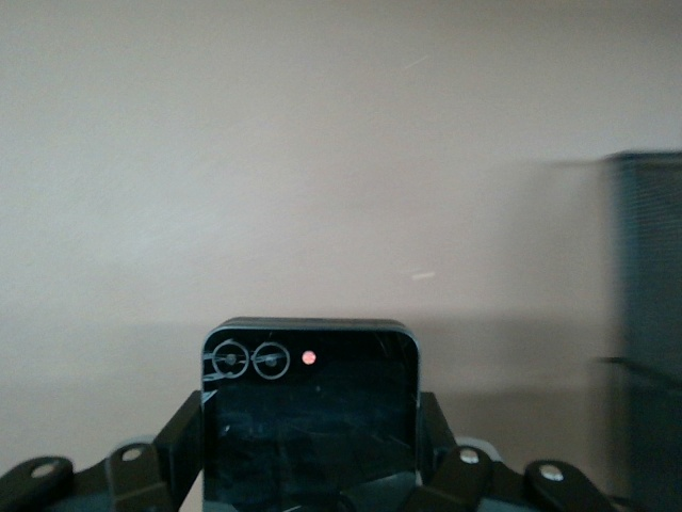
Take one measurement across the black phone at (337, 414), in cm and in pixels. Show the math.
Real size ≈ 7.1 cm
Opposite edges: (204, 414), (417, 414)
Size in the image = 417 - 204 = 213 px
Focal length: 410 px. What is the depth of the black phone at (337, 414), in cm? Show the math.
Depth = focal length * real size / size in the image = 410 * 7.1 / 213 = 13.7 cm
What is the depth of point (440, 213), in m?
0.27
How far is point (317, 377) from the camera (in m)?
0.14
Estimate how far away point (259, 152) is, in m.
0.26
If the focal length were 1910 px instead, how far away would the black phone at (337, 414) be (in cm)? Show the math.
Depth = focal length * real size / size in the image = 1910 * 7.1 / 213 = 63.7 cm
